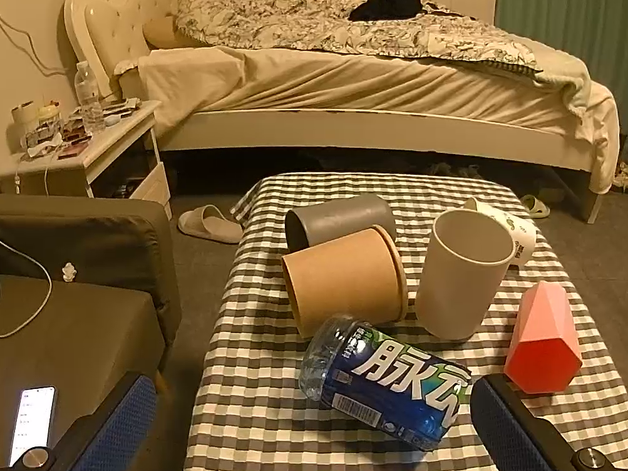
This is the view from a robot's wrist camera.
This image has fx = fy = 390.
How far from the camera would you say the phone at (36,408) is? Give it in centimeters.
45.6 centimeters
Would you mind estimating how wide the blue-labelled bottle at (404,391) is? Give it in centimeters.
6.0 centimeters
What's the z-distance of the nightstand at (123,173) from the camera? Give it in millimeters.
1218 millimeters
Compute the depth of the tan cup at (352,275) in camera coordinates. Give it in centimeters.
29.9 centimeters
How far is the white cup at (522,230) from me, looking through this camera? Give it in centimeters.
37.8 centimeters
